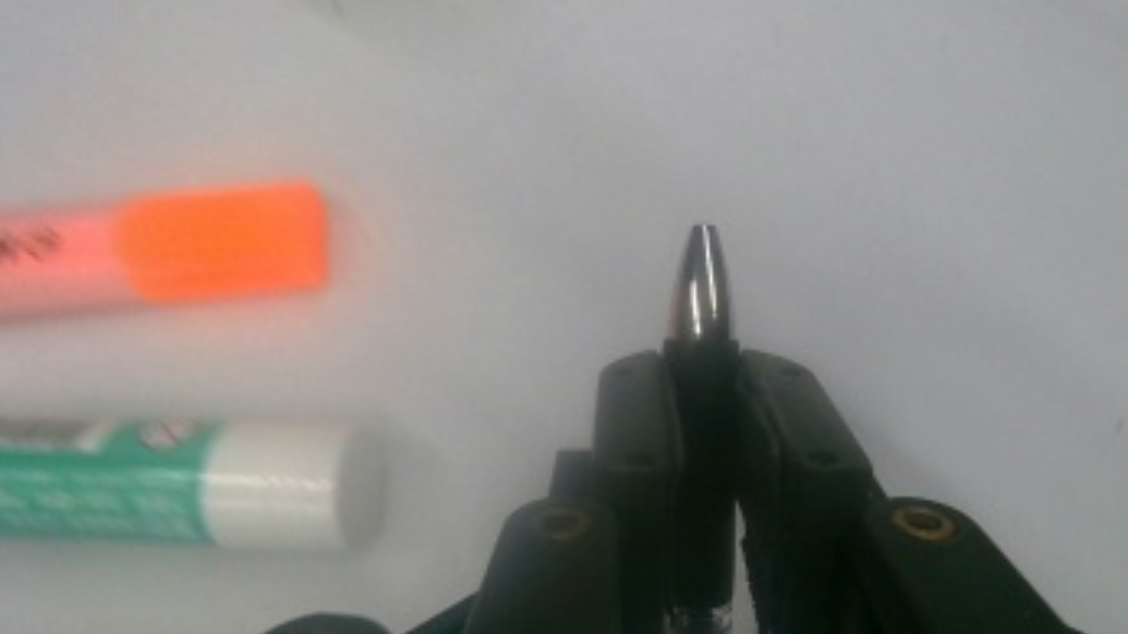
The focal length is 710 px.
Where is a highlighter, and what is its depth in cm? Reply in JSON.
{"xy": [184, 246], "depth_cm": 15.7}
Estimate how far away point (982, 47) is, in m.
0.189
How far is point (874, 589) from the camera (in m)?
0.068
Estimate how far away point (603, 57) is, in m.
0.187
